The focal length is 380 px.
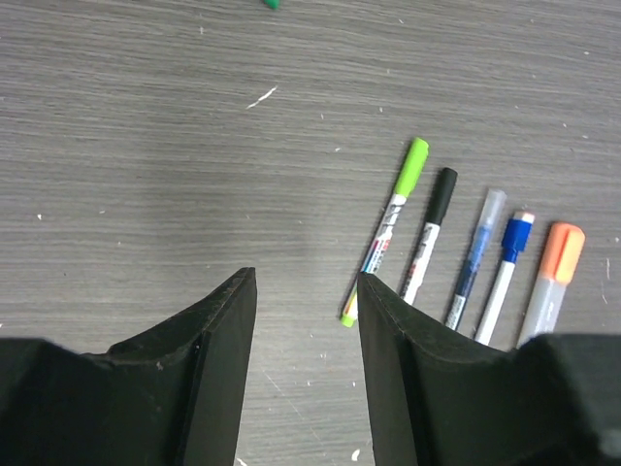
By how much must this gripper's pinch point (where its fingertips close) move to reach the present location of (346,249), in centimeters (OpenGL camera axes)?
(2.8, 0.7, -12.3)

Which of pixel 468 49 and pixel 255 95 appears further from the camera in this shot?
pixel 468 49

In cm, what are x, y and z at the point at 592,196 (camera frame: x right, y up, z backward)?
(22.9, 3.1, -30.6)

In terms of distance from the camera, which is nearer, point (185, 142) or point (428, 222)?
point (185, 142)

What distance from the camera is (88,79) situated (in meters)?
0.234

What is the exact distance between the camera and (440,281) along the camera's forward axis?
28.8 cm

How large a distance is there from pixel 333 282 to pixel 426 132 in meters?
0.128

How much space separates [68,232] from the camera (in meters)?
0.239

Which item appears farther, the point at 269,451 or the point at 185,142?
the point at 269,451

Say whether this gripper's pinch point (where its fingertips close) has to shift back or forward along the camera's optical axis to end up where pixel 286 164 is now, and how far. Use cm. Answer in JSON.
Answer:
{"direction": "forward", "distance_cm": 11.0}

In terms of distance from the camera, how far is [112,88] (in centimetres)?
23.6

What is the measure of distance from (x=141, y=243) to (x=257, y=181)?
0.283ft

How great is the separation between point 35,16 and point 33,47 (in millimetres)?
18

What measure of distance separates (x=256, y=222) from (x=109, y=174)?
0.098m

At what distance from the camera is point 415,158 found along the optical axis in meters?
0.266

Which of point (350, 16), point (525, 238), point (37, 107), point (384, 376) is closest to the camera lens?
point (384, 376)

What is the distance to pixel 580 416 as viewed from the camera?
31 millimetres

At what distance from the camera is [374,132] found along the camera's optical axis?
0.269 metres

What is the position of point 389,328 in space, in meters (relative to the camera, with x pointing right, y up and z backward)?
(0.018, -0.022, -0.088)

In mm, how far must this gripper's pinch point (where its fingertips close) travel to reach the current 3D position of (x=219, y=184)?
129

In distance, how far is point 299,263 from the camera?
0.268m

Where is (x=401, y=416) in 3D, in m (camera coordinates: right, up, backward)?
(0.018, -0.036, -0.074)

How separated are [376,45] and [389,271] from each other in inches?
6.32

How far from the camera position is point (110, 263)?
245 mm

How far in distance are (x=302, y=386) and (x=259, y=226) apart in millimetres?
121

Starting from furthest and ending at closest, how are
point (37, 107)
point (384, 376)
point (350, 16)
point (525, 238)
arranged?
1. point (525, 238)
2. point (350, 16)
3. point (37, 107)
4. point (384, 376)

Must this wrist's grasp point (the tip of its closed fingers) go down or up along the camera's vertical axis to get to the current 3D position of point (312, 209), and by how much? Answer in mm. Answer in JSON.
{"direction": "up", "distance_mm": 35}
